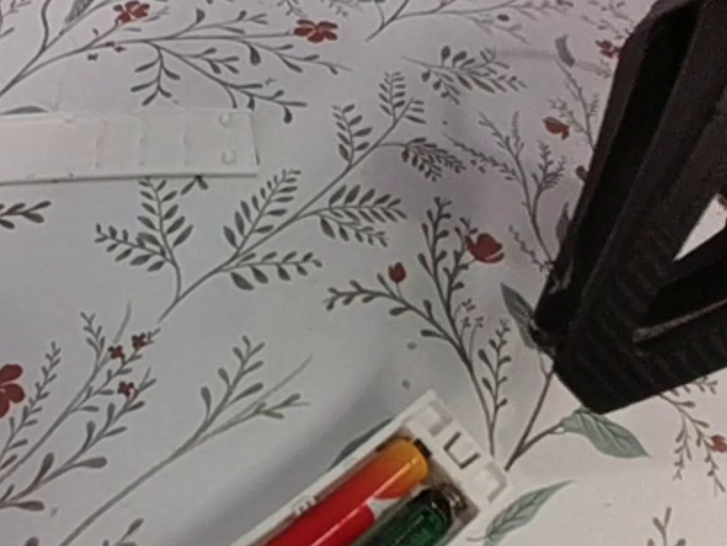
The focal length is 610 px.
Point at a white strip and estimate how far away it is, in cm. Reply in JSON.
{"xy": [157, 143], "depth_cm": 18.0}
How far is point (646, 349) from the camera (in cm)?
9.6
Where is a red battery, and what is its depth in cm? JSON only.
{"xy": [338, 520], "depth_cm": 10.9}
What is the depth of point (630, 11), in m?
0.31
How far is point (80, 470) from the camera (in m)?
0.13
